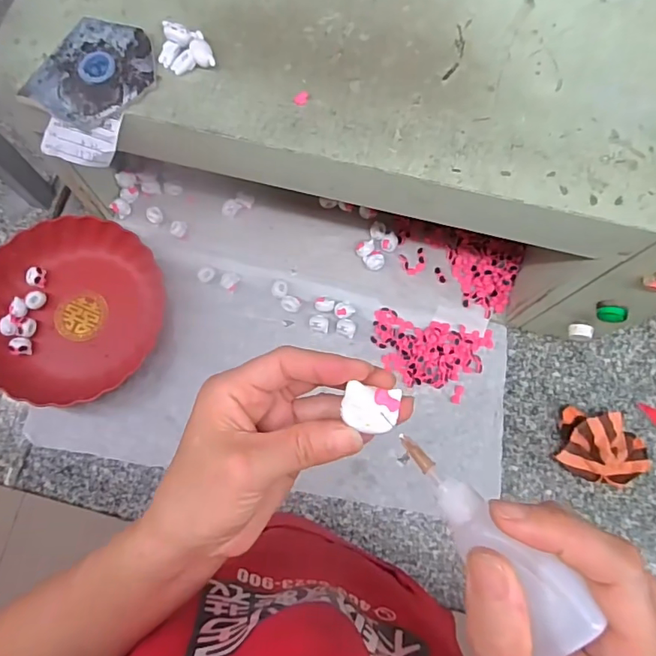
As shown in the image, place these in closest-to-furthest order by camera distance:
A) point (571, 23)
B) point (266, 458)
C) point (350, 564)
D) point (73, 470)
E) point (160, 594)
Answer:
point (266, 458), point (160, 594), point (350, 564), point (571, 23), point (73, 470)

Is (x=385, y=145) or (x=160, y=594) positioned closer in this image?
(x=160, y=594)

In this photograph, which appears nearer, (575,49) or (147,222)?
(575,49)

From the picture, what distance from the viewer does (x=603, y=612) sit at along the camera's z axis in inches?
6.69

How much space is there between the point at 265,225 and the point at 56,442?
1.284 ft

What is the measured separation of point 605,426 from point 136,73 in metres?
0.642

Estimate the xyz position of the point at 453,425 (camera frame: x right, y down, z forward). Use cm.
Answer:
(15.9, 12.5, 64.2)

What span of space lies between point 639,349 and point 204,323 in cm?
58.4

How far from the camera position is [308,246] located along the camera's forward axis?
0.671 meters

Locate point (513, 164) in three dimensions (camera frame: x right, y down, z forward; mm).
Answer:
(149, -133, 406)

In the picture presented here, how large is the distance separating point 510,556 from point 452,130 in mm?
338

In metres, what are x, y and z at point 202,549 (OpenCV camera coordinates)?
(-0.058, 0.102, 0.227)

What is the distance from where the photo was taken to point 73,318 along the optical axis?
0.653 m

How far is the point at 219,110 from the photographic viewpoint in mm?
409

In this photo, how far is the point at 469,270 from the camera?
667 mm

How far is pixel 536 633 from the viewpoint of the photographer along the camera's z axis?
17.5 centimetres

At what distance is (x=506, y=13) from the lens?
0.445 meters

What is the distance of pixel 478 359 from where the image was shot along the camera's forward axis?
26.00 inches

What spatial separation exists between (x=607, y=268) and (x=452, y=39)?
25.0 cm

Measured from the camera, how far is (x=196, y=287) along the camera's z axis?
661 millimetres

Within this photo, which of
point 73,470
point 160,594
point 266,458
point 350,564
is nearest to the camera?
point 266,458

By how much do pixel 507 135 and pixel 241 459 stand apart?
13.62 inches
